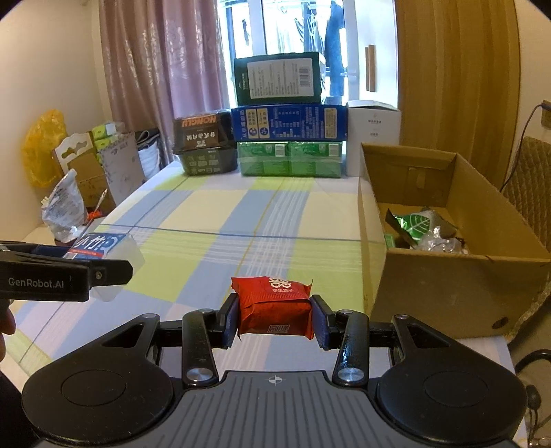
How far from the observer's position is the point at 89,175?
1.037 m

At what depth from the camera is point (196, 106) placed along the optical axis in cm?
148.8

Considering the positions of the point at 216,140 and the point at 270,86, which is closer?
the point at 270,86

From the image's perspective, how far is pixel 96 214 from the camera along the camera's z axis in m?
1.015

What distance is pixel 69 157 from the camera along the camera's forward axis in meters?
1.094

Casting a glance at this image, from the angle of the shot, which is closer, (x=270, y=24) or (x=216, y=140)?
(x=216, y=140)

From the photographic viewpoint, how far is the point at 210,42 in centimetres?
119.9

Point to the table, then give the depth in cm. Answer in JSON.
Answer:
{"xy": [214, 220], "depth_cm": 50.1}

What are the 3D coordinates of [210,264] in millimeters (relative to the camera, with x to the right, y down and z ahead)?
(-103, 42, 395)

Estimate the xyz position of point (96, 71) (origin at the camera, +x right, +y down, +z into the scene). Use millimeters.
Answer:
(-1438, -1339, 1361)

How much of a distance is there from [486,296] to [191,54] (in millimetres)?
1778

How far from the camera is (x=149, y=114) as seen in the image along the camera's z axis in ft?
5.047

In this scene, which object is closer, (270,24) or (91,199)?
(91,199)

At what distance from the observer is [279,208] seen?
518 millimetres

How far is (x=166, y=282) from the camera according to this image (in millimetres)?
365

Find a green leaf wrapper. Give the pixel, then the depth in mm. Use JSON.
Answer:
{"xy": [418, 220], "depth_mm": 335}

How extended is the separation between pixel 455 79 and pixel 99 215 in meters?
1.528

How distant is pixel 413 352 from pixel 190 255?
39.9 cm

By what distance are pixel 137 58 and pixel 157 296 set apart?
6.003 ft

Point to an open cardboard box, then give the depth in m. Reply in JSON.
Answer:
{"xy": [427, 286], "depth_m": 0.199}

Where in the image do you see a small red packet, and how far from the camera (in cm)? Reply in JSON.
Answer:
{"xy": [273, 303], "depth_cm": 12.4}
